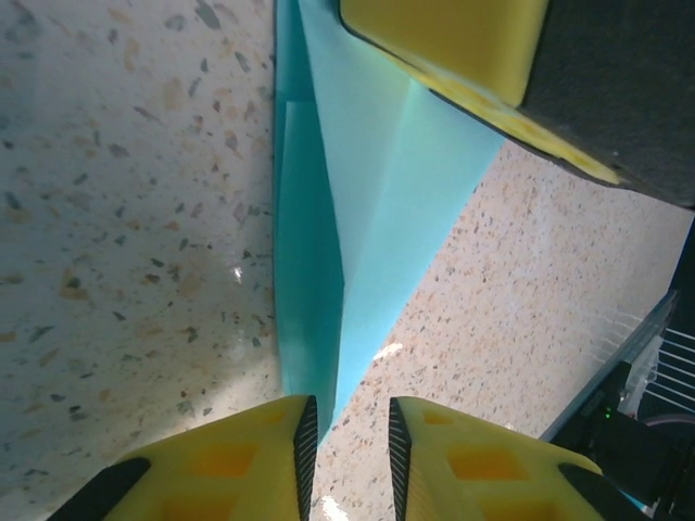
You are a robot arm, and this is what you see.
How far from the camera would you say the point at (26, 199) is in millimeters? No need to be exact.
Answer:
Its depth is about 63 millimeters.
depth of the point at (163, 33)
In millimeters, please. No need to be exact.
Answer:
It's about 69 millimeters away.
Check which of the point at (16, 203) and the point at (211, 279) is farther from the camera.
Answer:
The point at (211, 279), it's more distant.
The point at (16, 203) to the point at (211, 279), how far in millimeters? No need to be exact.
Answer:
Around 36 millimeters, point to point.
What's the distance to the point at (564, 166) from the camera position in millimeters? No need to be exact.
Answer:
The depth is 112 millimeters.
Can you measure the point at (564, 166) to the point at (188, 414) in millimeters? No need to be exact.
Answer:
I get 113 millimeters.
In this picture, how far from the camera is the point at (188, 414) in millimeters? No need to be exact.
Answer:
I'd estimate 95 millimeters.
